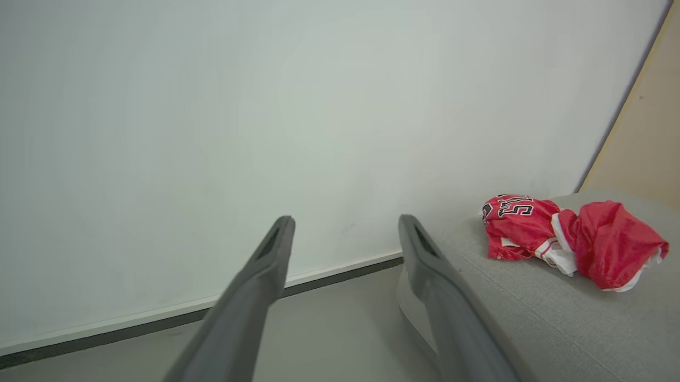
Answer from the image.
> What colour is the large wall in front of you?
The wall is white.
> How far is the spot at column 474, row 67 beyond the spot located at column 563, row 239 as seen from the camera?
Relative to the spot located at column 563, row 239, the spot at column 474, row 67 is further back by 24.9 cm.
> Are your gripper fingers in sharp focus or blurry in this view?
Somewhat blurry
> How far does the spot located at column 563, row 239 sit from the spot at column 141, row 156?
The 3D distance between the spot at column 141, row 156 and the spot located at column 563, row 239 comes to 77.5 cm.
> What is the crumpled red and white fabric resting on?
A grey upholstered surface
